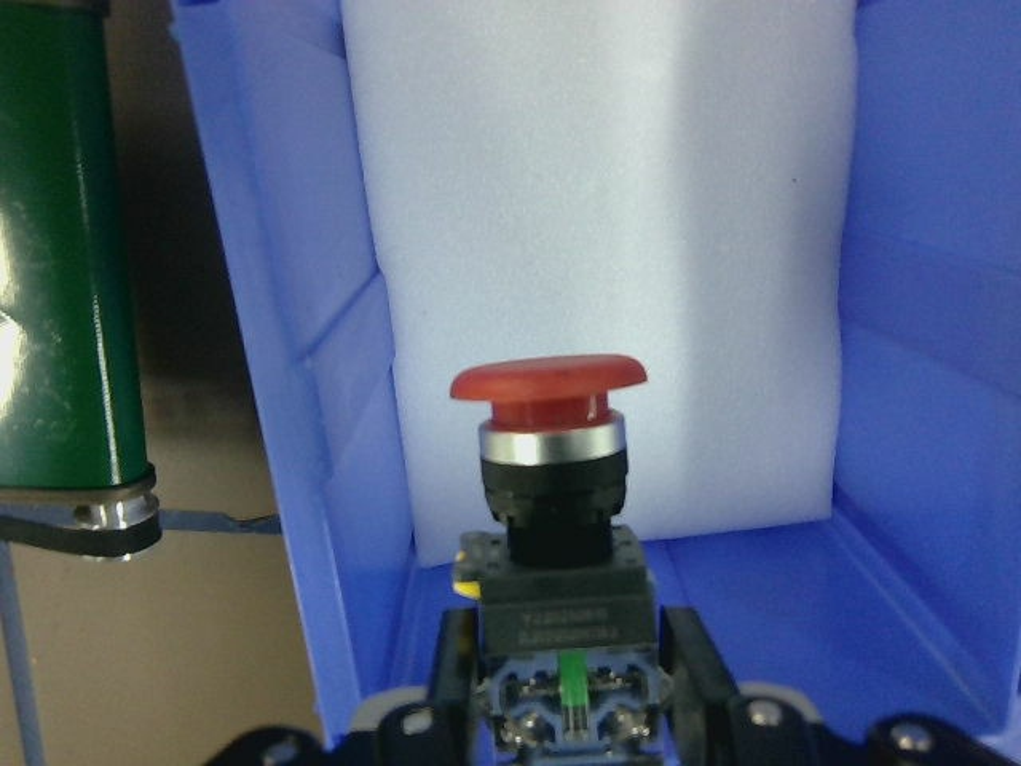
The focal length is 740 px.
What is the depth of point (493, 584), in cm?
14.3
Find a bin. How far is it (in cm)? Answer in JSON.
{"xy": [881, 607], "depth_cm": 26.4}
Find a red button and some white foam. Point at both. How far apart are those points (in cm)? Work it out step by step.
Red button: at (547, 391), depth: about 14.3 cm
White foam: at (600, 174), depth: about 26.4 cm
Offset across the image: about 8.0 cm
Depth offset = 26.4 - 14.3 = 12.1 cm
Straight-line distance = sqrt(offset across the image^2 + depth offset^2) = sqrt(8.0^2 + 12.1^2) = 14.5 cm
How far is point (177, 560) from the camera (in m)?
0.344
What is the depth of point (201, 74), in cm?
15.0
